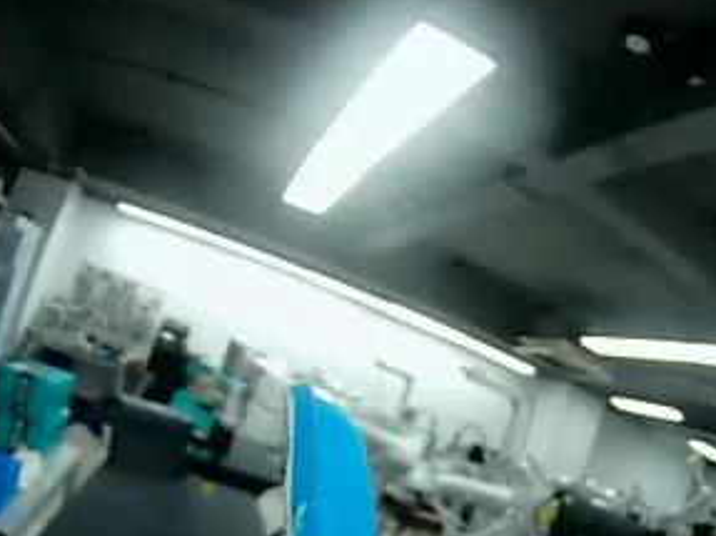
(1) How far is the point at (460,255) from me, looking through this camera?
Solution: 6.38 m
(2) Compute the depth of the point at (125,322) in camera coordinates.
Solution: 6.37 m
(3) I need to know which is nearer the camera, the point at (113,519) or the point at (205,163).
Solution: the point at (113,519)
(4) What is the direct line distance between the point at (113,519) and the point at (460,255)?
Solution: 5.49 m
